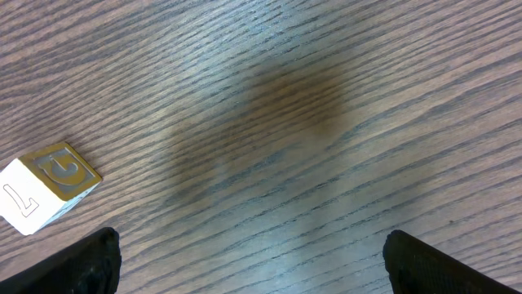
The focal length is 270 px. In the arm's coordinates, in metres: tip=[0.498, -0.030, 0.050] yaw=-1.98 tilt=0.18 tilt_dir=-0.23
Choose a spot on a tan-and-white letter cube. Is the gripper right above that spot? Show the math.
Tan-and-white letter cube: pixel (47, 179)
Spot straight below the gripper: (262, 185)
Gap right in the picture ≈ -0.101 m
Gap up in the picture ≈ 0.012 m
Picture right, in the arm's axes = (cos(yaw), sin(yaw)) = (cos(-1.98), sin(-1.98)) = (-0.398, -0.917)
Picture up, in the arm's axes = (-sin(yaw), cos(yaw)) = (0.917, -0.398)
Move = gap right * picture right + gap up * picture up = -0.101 * (-0.398, -0.917) + 0.012 * (0.917, -0.398) = (0.051, 0.088) m
Target = tip + move = (0.498, -0.030) + (0.051, 0.088) = (0.549, 0.058) m
Length of the move = sqrt(0.051^2 + 0.088^2) = 0.102 m
Lined up (within 0.02 m)? 0.102 >= 0.02, so no
